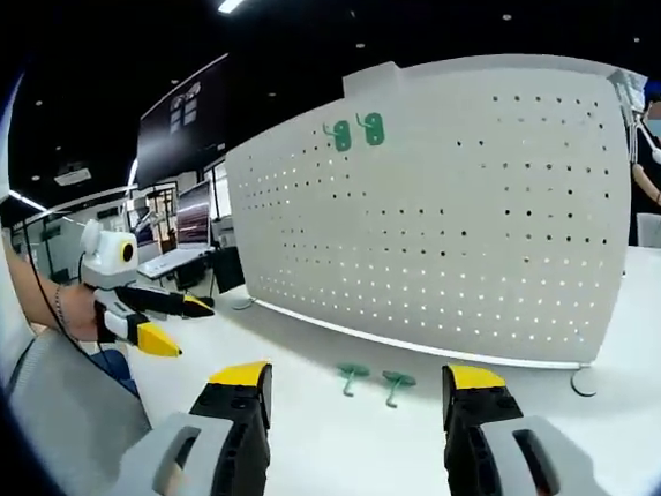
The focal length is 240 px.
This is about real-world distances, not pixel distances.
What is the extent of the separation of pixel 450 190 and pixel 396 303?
0.17m

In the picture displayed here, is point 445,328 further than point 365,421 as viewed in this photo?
Yes

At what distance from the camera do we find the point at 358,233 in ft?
1.13

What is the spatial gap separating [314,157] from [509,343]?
386 mm

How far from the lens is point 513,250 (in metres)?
0.21

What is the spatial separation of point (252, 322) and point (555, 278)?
53.3cm

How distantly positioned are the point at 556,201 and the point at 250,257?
56.8 centimetres

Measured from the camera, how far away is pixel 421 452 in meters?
0.16

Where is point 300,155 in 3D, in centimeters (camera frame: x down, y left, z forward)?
(-15.1, 5.1, 37.5)

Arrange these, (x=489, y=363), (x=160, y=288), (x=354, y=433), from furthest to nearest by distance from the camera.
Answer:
(x=160, y=288) → (x=489, y=363) → (x=354, y=433)

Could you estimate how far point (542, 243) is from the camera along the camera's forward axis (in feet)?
0.63

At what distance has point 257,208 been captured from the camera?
481mm

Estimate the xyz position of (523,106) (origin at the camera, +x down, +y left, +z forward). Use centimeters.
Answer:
(-15.4, -20.0, 16.5)

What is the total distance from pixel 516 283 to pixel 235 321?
0.53 m

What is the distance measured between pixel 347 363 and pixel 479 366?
186mm

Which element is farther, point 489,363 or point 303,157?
point 303,157

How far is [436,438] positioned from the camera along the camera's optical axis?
172 millimetres

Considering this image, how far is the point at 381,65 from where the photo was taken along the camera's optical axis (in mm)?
2330

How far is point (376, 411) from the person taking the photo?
23.0 cm

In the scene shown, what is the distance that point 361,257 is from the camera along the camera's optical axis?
0.35 meters

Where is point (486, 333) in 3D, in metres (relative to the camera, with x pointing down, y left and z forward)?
(0.112, -0.199, 0.255)

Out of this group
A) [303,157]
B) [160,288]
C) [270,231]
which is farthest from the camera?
[270,231]

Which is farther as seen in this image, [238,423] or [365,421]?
[365,421]
